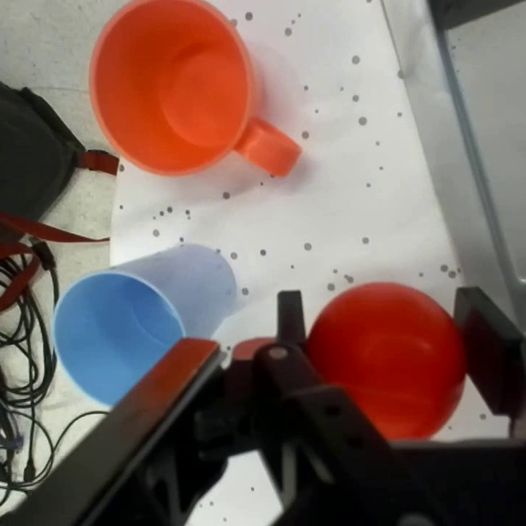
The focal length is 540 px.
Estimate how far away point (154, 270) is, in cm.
18.0
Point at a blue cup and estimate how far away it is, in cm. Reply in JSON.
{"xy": [160, 289], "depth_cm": 16.8}
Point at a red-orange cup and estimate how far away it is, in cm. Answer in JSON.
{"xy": [176, 96], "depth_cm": 21.7}
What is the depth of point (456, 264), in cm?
20.5
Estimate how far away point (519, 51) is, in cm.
23.8
